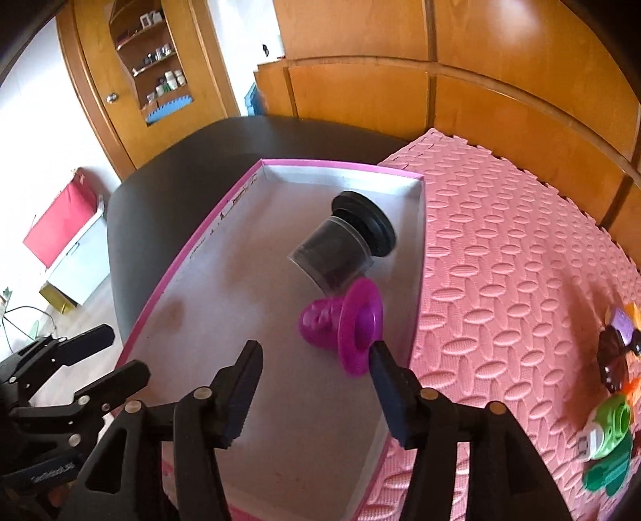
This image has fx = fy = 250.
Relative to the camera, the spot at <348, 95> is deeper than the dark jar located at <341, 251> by 273 mm.
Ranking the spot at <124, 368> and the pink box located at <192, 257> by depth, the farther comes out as the pink box located at <192, 257>.
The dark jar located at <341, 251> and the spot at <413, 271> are 69 mm apart.
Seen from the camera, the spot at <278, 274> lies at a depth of 198 mm.
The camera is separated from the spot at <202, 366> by 160 mm.
